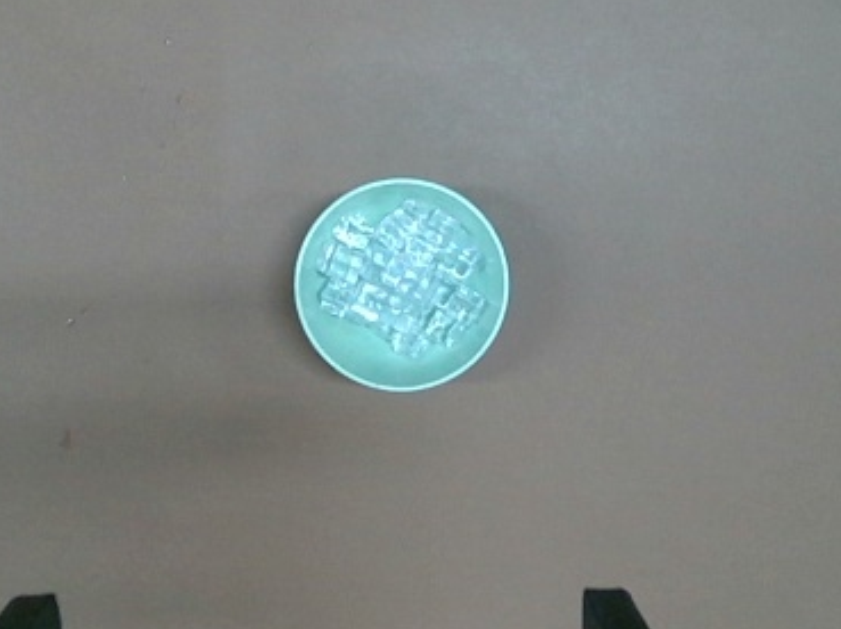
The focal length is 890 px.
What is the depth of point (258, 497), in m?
0.63
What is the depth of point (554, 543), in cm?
63.1
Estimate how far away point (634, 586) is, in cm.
63.6
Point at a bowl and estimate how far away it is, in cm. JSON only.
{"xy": [402, 283], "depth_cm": 58.0}
